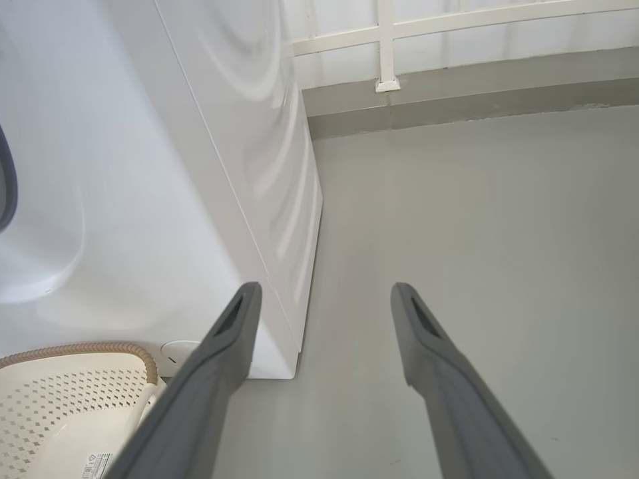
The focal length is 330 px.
Q: From this vantage point, how far off is the spot at pixel 87,320?
A: about 36.1 centimetres
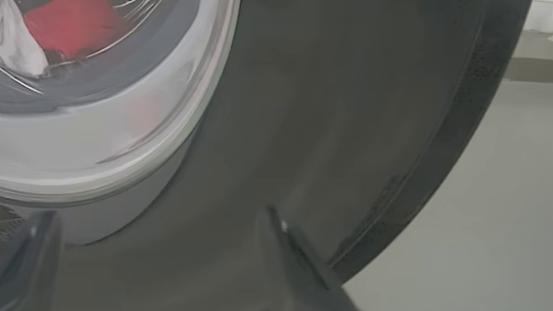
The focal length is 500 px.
Q: From this vantage point, how far off is the spot at pixel 74,15?
A: about 42.5 centimetres
